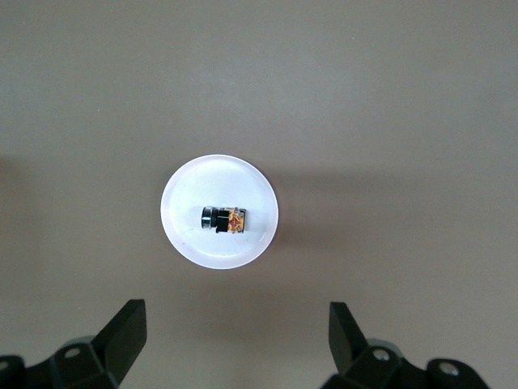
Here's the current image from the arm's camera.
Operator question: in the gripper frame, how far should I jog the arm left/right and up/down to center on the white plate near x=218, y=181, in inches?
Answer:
Shift 2.0 in left and 1.7 in up.
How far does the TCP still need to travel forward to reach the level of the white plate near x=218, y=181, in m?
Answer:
Estimated 0.336 m.
